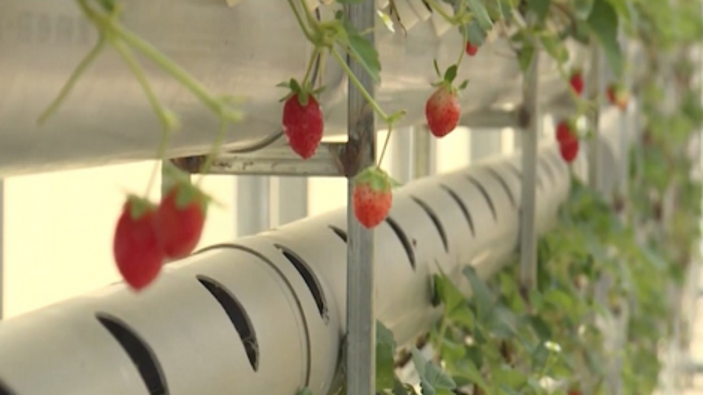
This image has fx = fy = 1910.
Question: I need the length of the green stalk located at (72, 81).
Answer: ~1.7 inches

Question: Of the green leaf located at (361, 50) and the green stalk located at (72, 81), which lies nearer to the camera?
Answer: the green stalk

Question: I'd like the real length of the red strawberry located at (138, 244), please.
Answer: ~1.5 inches

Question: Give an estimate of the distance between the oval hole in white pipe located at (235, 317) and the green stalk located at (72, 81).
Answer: ~14.5 inches

